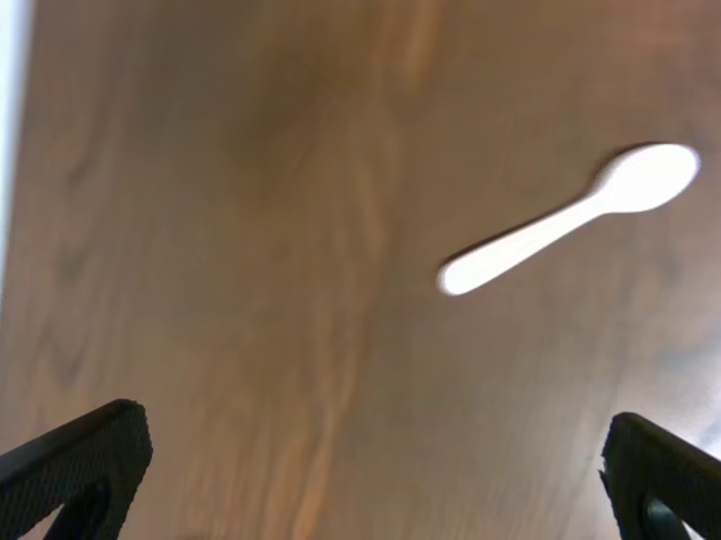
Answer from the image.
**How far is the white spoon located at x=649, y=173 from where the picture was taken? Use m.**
0.281 metres.

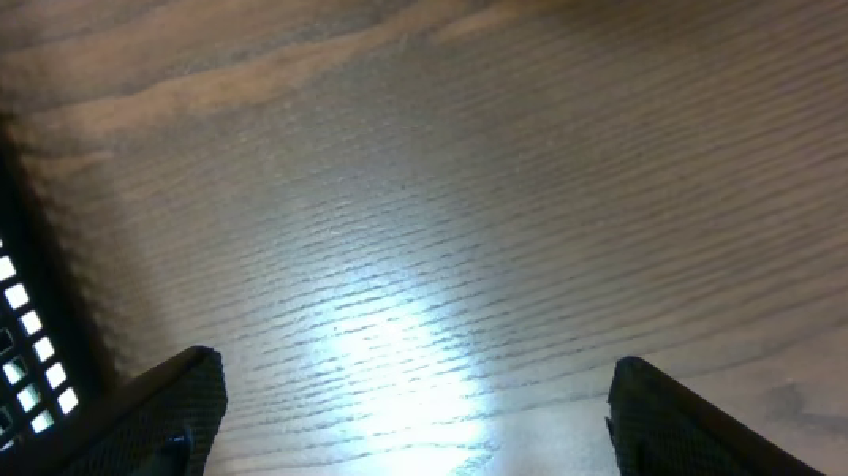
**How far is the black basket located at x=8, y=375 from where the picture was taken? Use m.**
0.188 metres.

